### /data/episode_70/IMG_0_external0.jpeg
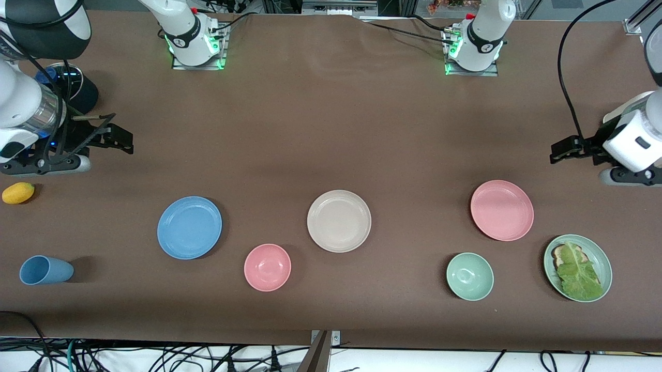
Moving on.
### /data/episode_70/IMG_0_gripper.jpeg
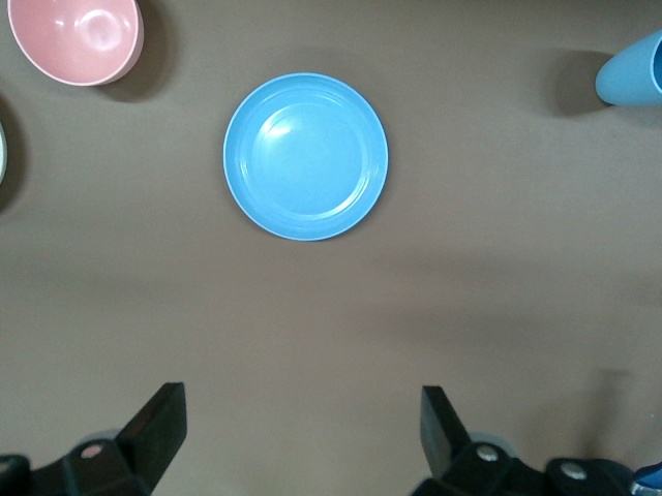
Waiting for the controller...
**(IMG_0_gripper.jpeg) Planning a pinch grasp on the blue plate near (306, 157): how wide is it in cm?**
About 20.1 cm.

